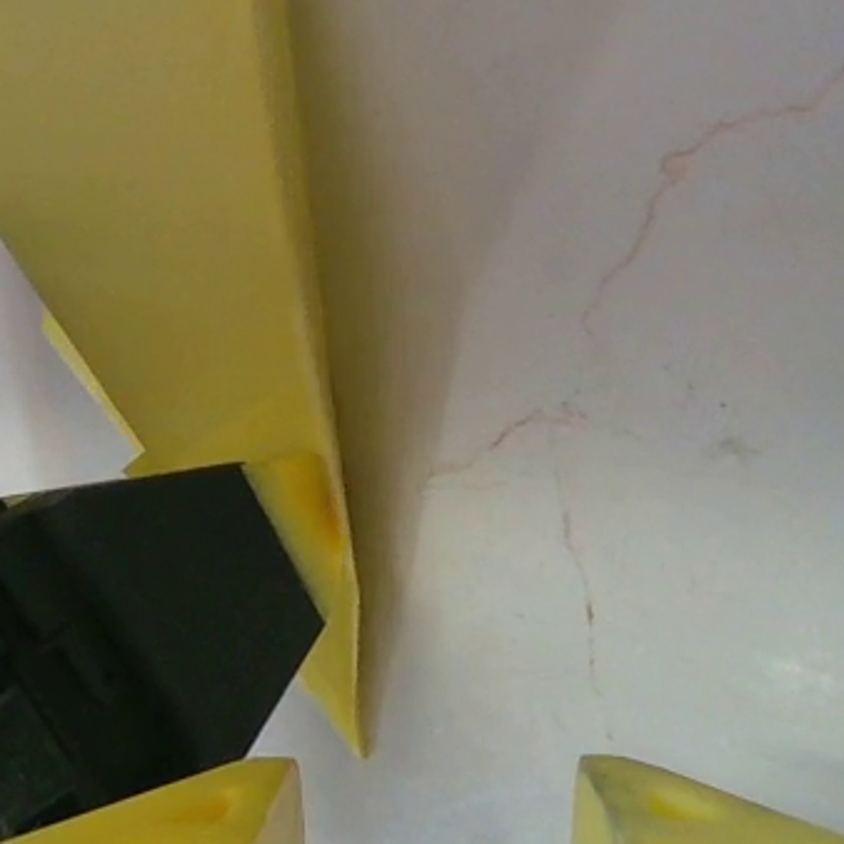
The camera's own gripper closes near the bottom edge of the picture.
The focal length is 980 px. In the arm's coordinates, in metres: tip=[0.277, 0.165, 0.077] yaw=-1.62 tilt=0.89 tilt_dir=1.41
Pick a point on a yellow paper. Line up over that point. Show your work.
Yellow paper: pixel (121, 18)
Going straight down, the gripper lands at: (816, 591)
Error right in the picture ≈ -0.162 m
Error up in the picture ≈ 0.075 m
Picture right, in the arm's axes = (cos(yaw), sin(yaw)) = (cos(-1.62), sin(-1.62)) = (-0.049, -0.999)
Picture up, in the arm's axes = (-sin(yaw), cos(yaw)) = (0.999, -0.049)
Move = error right × picture right + error up × picture up = -0.162 × (-0.049, -0.999) + 0.075 × (0.999, -0.049) = (0.083, 0.158) m
Goal = tip + move = (0.277, 0.165) + (0.083, 0.158) = (0.360, 0.323) m
Length of the move = √(0.083² + 0.158²) = 0.178 m
Lined up before the move (within 0.02 m)? 0.178 ≥ 0.02, so no
